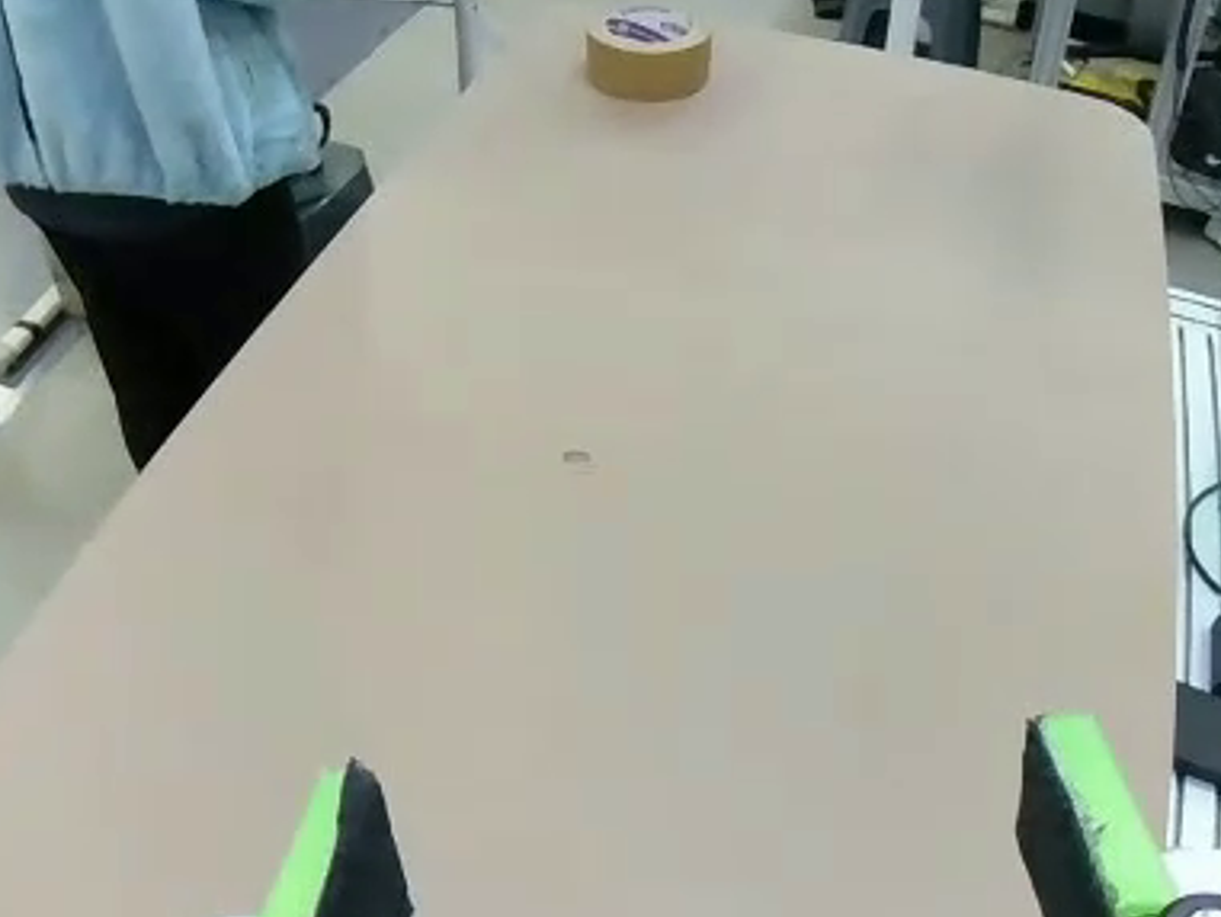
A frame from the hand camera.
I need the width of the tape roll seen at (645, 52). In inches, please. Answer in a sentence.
Measured across, the tape roll seen at (645, 52) comes to 4.0 in.
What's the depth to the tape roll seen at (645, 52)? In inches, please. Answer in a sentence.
Seen from the camera, the tape roll seen at (645, 52) lies at a depth of 35.5 in.
